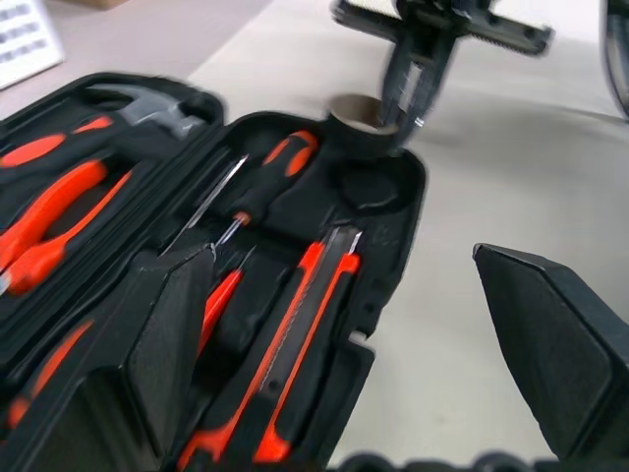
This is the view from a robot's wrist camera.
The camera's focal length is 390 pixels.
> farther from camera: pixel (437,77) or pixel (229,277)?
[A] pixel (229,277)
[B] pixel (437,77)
B
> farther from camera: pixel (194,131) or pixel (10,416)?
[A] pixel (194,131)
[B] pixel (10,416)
A
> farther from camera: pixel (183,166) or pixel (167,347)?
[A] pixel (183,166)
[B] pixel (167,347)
A
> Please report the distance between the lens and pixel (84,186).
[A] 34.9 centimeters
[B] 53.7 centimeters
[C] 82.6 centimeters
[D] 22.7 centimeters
D
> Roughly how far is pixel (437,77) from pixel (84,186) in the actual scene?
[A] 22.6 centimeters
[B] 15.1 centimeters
A
